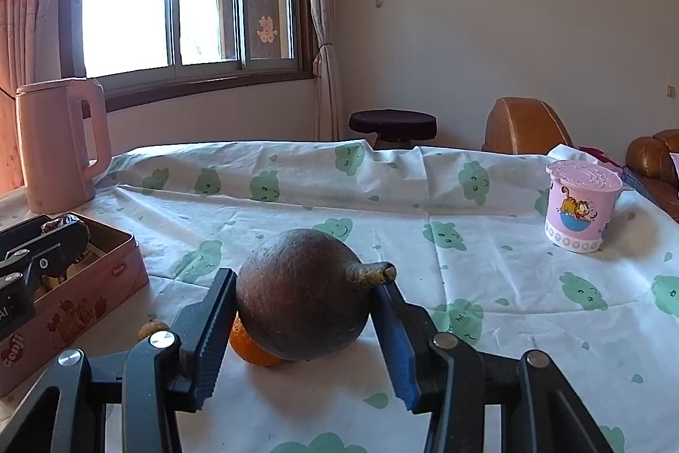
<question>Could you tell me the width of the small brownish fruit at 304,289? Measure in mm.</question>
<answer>45</answer>
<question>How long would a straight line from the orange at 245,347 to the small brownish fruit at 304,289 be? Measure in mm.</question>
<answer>117</answer>
